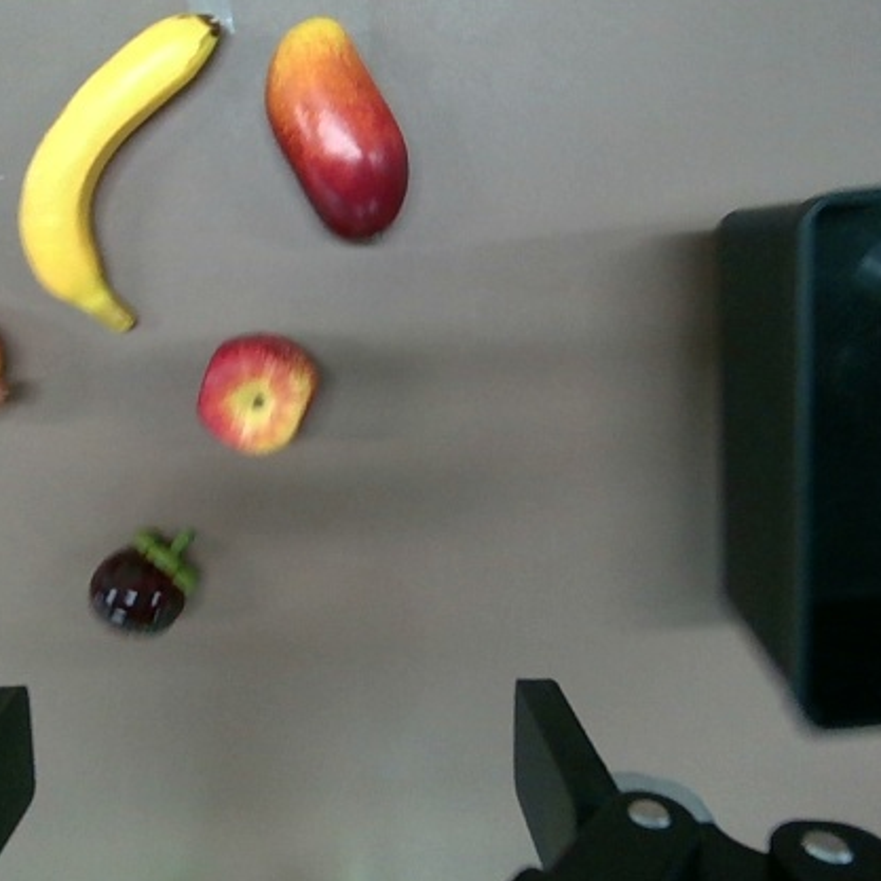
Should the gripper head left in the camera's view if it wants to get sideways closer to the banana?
Yes
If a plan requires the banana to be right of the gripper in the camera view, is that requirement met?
No
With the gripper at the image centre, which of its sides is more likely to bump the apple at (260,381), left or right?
Left
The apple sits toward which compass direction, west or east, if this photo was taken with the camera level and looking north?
West
